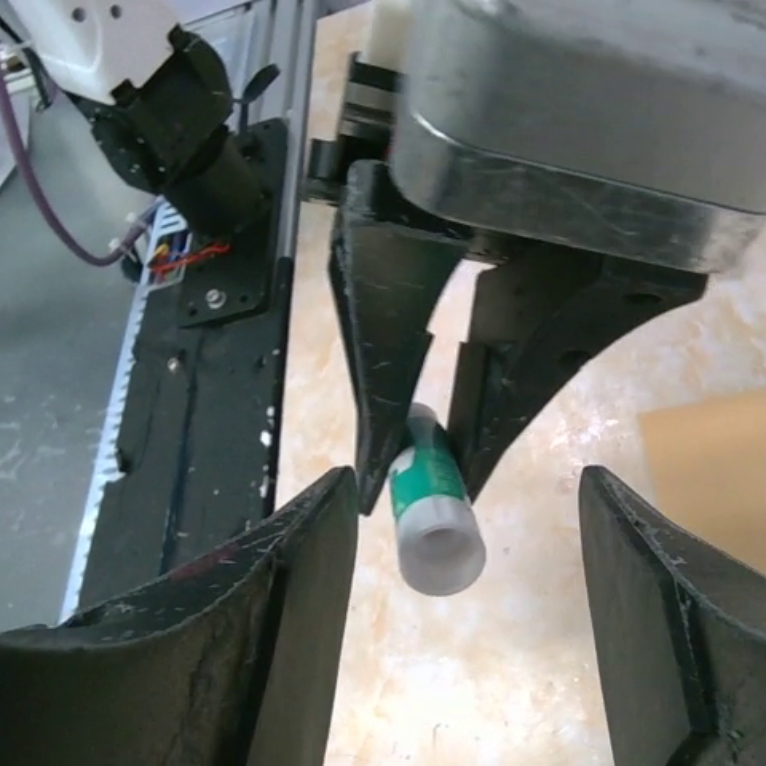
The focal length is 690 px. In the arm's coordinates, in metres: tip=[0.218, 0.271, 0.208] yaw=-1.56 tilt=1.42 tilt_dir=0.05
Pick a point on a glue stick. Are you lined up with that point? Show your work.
Glue stick: pixel (442, 551)
Where the gripper would land, going straight down: (583, 650)
Gap right in the image: about -0.007 m
Gap up in the image: about -0.012 m (measured parallel to the ground, though from here the point appears above the landing spot)
Image right, in the arm's axes = (cos(yaw), sin(yaw)) = (cos(-1.56), sin(-1.56)) = (0.011, -1.000)
Image up, in the arm's axes = (-sin(yaw), cos(yaw)) = (1.000, 0.011)
Move = gap right * image right + gap up * image up = -0.007 * (0.011, -1.000) + (-0.012) * (1.000, 0.011) = (-0.012, 0.007) m
Goal = tip + move = (0.218, 0.271) + (-0.012, 0.007) = (0.206, 0.278) m
Length of the move = sqrt((-0.012)^2 + 0.007^2) = 0.014 m
Lined up (within 0.02 m)? 0.014 < 0.02, so yes
